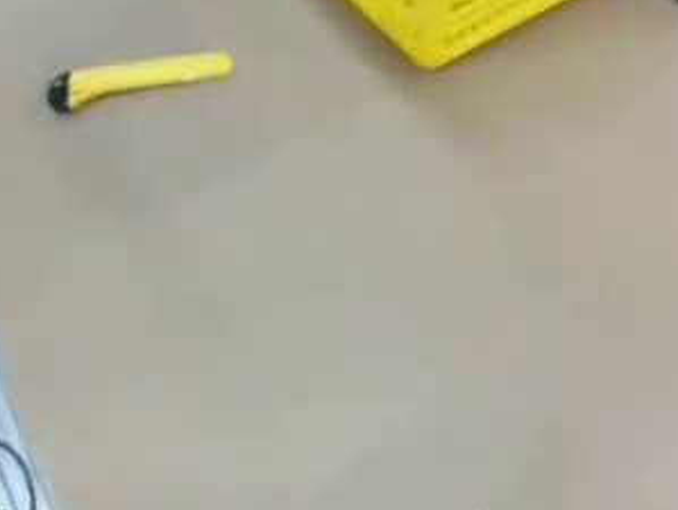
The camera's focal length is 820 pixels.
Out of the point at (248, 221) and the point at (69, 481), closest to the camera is the point at (69, 481).
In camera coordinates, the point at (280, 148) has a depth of 0.58 m.
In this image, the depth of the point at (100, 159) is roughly 0.59 m.
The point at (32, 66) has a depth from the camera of 0.64 m.
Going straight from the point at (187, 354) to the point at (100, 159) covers 0.17 m.
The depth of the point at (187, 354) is 0.51 m.
